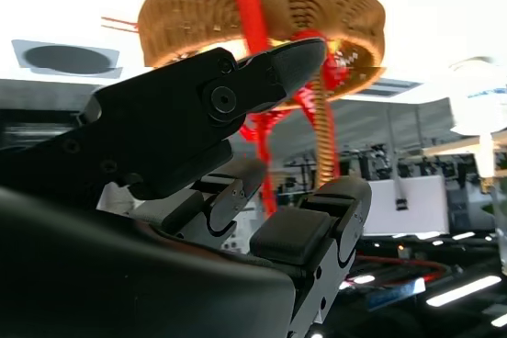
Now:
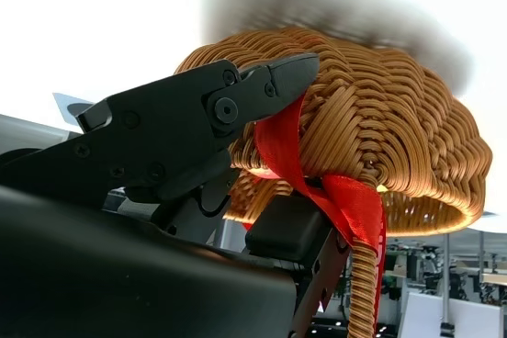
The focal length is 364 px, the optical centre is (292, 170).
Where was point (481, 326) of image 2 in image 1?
[428, 194]
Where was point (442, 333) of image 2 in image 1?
[398, 208]
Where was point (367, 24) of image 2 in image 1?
out of view
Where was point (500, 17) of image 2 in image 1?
out of view
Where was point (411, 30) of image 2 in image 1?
out of view
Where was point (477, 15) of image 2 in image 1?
out of view
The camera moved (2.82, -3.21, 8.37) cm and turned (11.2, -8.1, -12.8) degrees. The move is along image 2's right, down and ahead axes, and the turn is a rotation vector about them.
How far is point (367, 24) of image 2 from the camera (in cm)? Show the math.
Same point in image 1: out of view, so can't triangulate
Depth by eye ≈ 16.8 cm
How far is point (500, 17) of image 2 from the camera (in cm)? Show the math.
Same point in image 1: out of view, so can't triangulate
Depth by eye ≈ 15.6 cm
